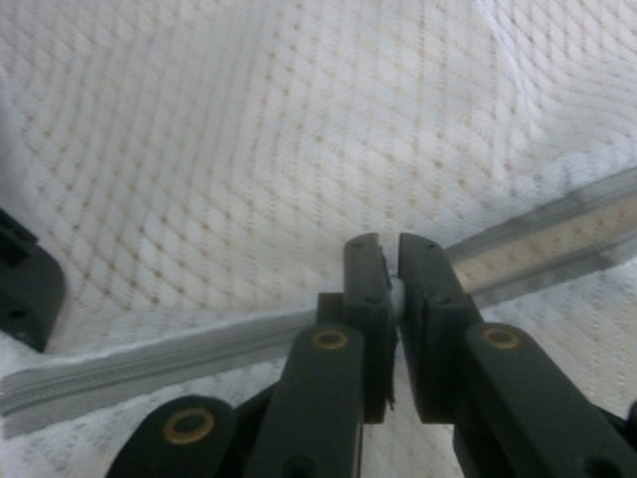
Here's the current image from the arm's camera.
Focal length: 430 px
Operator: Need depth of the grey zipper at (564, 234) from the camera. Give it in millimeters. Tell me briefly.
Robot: From where the picture was taken, the grey zipper at (564, 234) is about 109 mm away.
